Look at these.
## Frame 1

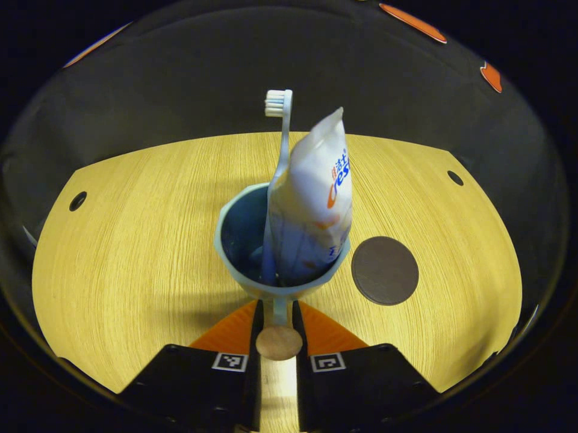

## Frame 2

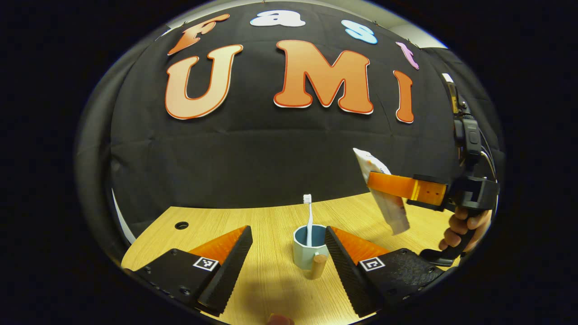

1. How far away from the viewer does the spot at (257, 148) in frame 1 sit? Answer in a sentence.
The spot at (257, 148) in frame 1 lies at roughly 13.1 inches from the camera.
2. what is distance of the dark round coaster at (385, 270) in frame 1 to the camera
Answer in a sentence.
Seen from the camera, the dark round coaster at (385, 270) in frame 1 lies at a depth of 8.2 inches.
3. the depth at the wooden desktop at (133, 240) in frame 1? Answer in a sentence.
The distance from the camera to the wooden desktop at (133, 240) in frame 1 is 7.9 inches.
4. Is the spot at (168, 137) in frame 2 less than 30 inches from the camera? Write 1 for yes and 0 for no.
1
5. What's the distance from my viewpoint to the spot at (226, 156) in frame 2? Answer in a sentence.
Seen from the camera, the spot at (226, 156) in frame 2 lies at a depth of 18.0 inches.
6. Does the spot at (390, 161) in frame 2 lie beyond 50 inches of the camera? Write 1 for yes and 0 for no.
0
